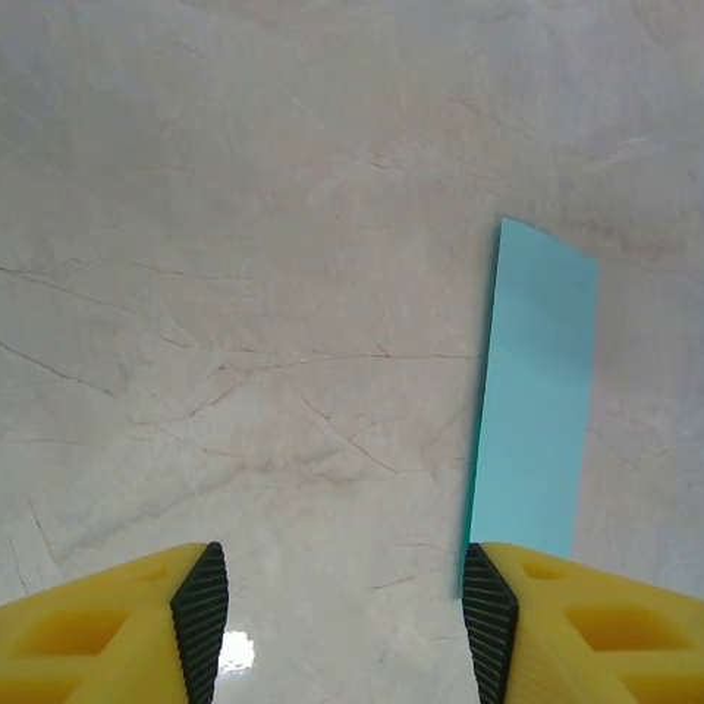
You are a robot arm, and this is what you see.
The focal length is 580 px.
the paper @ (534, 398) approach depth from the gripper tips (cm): 20.0
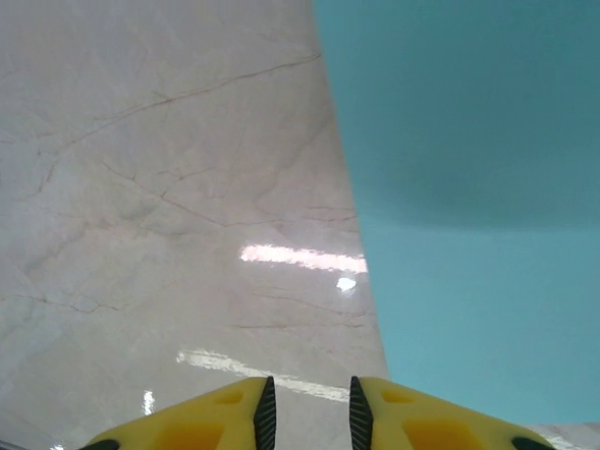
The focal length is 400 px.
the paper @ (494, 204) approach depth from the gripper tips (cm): 5.1
